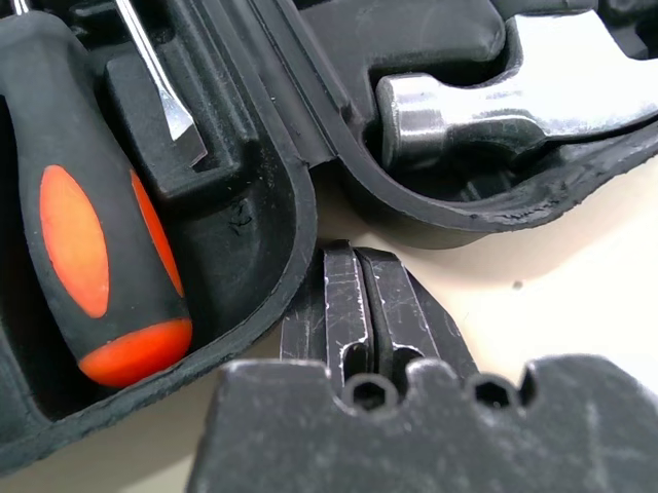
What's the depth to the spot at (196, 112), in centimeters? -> 10 cm
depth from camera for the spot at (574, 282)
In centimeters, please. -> 11 cm
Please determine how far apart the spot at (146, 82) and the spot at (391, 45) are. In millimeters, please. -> 64 mm
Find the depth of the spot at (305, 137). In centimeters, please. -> 9 cm
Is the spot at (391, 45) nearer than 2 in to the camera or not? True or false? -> false
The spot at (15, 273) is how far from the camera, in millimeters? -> 86 mm
